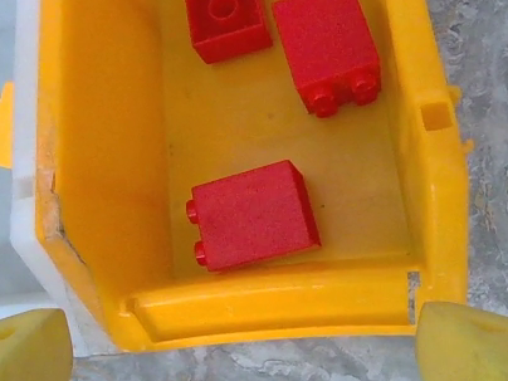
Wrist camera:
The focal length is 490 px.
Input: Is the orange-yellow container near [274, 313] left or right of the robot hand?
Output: In this image, the orange-yellow container near [274, 313] sits on the gripper's right.
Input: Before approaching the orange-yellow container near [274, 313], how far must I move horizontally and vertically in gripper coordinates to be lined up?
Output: To line the gripper up with the orange-yellow container near [274, 313] in its own frame, it should move 0.4 in to the right and 1.9 in down.
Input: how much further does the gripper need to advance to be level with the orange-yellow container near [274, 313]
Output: The forward offset of the orange-yellow container near [274, 313] from the gripper's fingertips along the gripper's axis is 2.1 in.
